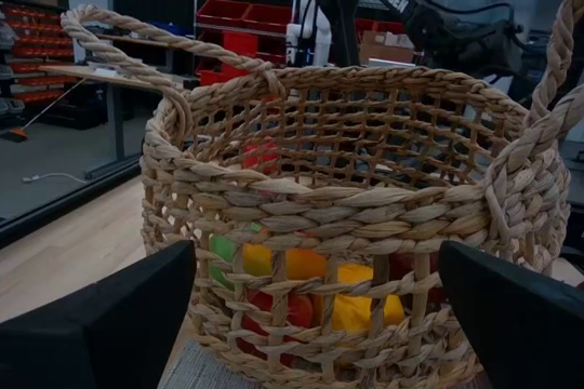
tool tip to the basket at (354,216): 0.039 meters
